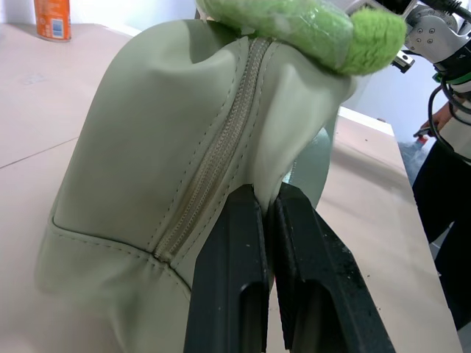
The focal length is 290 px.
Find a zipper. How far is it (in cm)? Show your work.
Position in the image: (213, 167)
Edges: (167, 261), (268, 40)
Span in pixels = sqrt((268 - 167)^2 + (261 - 40)^2) = 243 px
True span ≈ 8.9 cm
Distance from the camera = focal length * true span / span in pixels = 290 * 8.9 / 243 = 10.6 cm
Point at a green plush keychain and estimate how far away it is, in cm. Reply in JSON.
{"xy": [358, 44], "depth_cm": 9.3}
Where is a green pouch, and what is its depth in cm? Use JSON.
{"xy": [203, 112], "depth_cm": 10.1}
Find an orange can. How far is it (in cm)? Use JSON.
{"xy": [53, 12], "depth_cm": 52.5}
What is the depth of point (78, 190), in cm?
11.3
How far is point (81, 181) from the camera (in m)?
0.112
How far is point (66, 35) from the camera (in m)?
0.566
